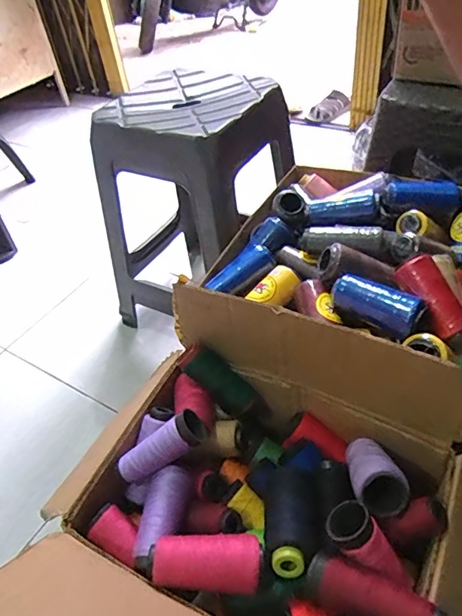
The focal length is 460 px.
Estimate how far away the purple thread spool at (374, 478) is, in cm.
50.8
